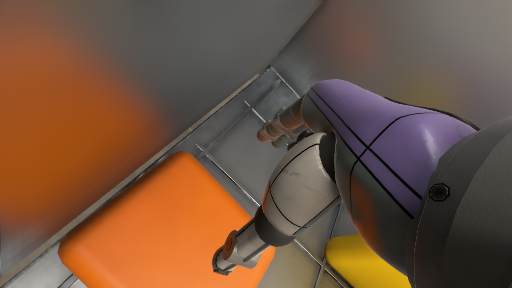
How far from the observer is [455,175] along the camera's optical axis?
0.05m

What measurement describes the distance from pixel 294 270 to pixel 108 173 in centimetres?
30.7

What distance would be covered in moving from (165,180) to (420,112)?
26.4 centimetres

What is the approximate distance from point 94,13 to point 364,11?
46.9 centimetres

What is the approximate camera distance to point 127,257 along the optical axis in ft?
0.74

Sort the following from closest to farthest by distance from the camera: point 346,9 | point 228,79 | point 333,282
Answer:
point 228,79 → point 333,282 → point 346,9

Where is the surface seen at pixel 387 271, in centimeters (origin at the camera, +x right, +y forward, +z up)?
(18.7, 33.0, -18.2)

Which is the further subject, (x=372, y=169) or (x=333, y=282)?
(x=333, y=282)

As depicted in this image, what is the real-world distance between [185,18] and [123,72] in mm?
39

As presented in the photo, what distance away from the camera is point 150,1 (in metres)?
0.08

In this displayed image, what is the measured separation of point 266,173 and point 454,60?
14.87 inches

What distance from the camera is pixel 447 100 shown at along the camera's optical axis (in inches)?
17.14

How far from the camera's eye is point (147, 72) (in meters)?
0.12

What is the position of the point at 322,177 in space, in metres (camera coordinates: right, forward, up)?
(0.025, 0.086, -0.012)

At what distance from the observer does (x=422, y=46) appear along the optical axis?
40.7cm

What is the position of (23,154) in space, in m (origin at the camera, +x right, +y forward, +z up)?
(-0.097, 0.096, -0.004)

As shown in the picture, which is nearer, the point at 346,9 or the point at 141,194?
the point at 141,194

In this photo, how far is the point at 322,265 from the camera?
1.294 ft

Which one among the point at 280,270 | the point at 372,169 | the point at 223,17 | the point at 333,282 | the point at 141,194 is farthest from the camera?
the point at 333,282

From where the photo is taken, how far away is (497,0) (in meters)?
0.33

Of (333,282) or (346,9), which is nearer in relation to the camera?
(333,282)

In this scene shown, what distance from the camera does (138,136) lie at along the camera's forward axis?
0.20m

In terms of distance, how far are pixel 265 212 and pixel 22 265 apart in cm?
81.7
